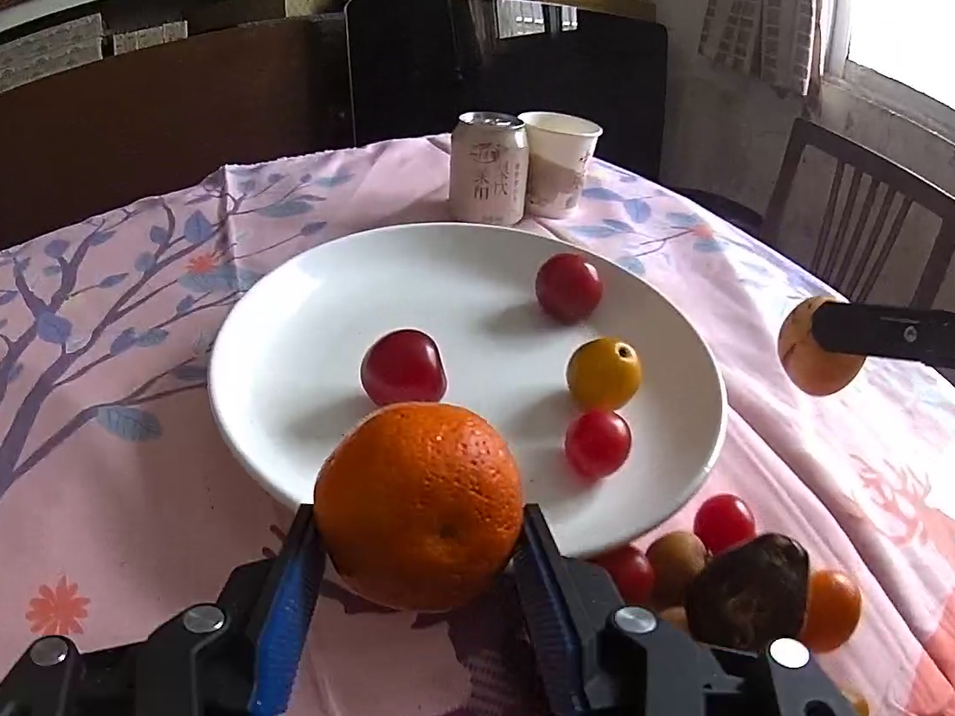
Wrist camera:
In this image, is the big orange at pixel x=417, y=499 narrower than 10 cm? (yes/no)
Yes.
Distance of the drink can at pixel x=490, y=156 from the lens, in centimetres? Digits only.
38.8
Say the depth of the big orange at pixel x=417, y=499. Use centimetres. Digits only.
9.9
